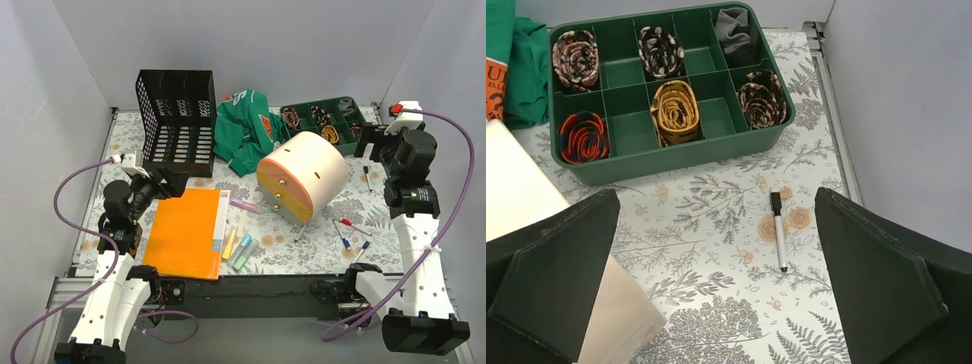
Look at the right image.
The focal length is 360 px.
> Ignore everything else; how wide is the tray located at (657, 164) in millimetres?
305
> camera to the tray located at (657, 164) distance pls
Measure in millimetres.
465
